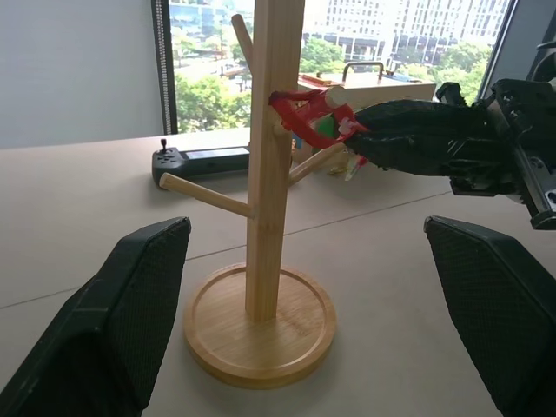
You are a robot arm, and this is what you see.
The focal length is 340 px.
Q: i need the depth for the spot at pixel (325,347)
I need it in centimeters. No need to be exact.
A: Close to 25 centimeters.
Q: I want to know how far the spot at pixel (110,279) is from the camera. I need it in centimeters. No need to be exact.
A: Estimated at 6 centimeters.
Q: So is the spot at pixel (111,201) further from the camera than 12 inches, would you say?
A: Yes.
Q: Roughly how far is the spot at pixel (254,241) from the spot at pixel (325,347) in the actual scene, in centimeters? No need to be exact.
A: I get 10 centimeters.
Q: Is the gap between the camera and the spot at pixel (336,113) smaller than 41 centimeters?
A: Yes.
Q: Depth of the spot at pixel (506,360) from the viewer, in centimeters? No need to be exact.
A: The spot at pixel (506,360) sits about 7 centimeters away.
